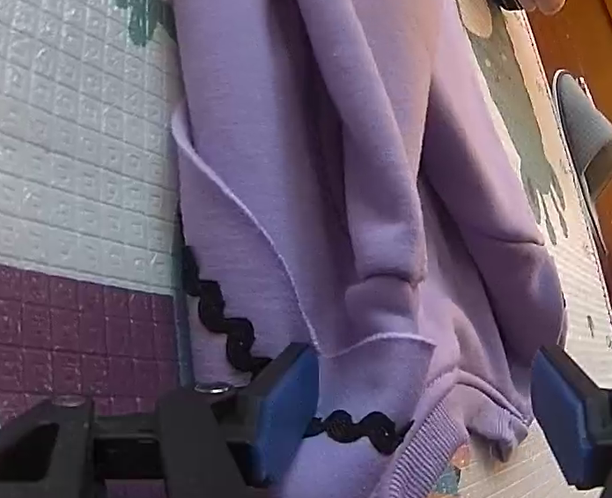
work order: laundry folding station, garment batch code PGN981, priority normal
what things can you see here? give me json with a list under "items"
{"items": ["garment with wavy black trim", "textured mat", "grey slipper or shoe", "gripper jaws with blue pads"]}

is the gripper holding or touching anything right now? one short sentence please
the gripper's jaws are open over the fabric and don't seem to be gripping anything.

Tell me the distance from the camera to the spot at pixel x=245, y=249. (Unit: cm)
16.4 centimeters

I want to know how far the lilac sweatshirt at x=328, y=11 is from the camera. (Unit: cm)
17.9 centimeters

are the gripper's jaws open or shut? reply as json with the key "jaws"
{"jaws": "open"}

How far is the spot at pixel x=466, y=164 from me, looking through this camera (cm)?
27.7 centimeters

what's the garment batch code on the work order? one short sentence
the garment batch code is PGN981.

